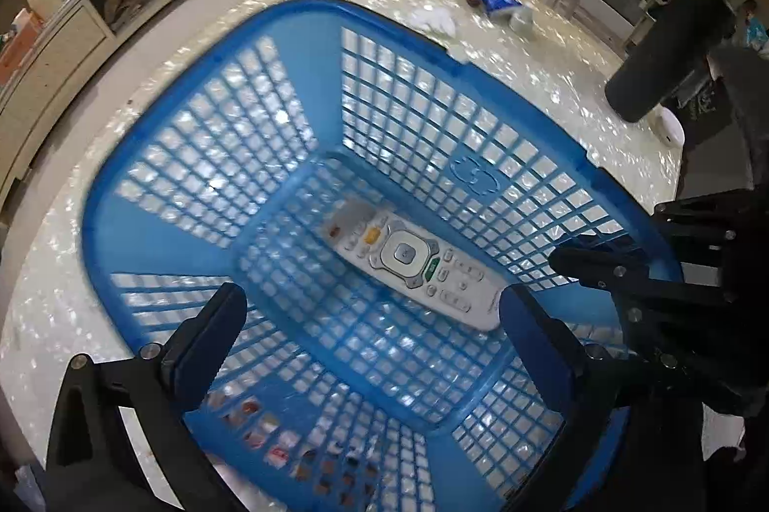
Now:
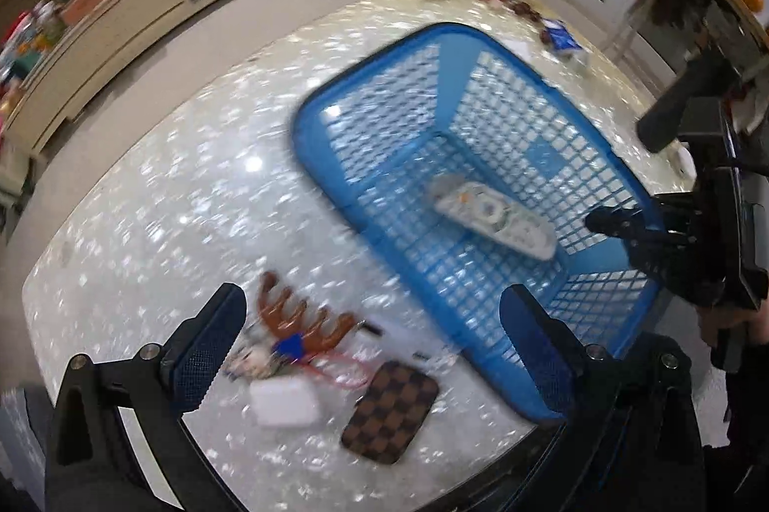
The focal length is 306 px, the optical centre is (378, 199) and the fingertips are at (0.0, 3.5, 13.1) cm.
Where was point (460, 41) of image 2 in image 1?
[309, 22]
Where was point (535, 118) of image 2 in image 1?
[449, 118]
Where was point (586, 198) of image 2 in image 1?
[549, 229]
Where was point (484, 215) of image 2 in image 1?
[401, 264]
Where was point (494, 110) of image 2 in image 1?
[390, 114]
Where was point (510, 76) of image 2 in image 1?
[397, 60]
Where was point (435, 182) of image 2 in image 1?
[333, 218]
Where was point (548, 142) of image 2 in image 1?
[476, 152]
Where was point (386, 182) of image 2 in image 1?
[268, 235]
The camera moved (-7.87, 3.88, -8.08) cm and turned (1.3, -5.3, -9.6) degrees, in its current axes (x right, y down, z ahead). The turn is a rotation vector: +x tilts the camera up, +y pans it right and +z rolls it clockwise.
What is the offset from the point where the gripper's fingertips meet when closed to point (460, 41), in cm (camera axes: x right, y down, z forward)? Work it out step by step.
Same point in image 1: (309, 22)
Lens distortion: too large to triangulate
Depth ~ 22.6 cm
Right of the camera ~ 7.0 cm
Down from the camera ~ -13.4 cm
From the fingertips = (right, down, depth) - fingertips = (7.0, -13.4, 22.6) - (0.0, 3.5, 13.1) = (7.0, -16.9, 9.5) cm
Between the fingers? no
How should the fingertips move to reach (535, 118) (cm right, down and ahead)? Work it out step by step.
Same point in image 1: (449, 118)
Lens distortion: too large to triangulate
Depth ~ 23.2 cm
Right of the camera ~ 13.6 cm
Down from the camera ~ -7.1 cm
From the fingertips = (right, down, depth) - fingertips = (13.6, -7.1, 23.2) - (0.0, 3.5, 13.1) = (13.6, -10.6, 10.1) cm
Between the fingers? no
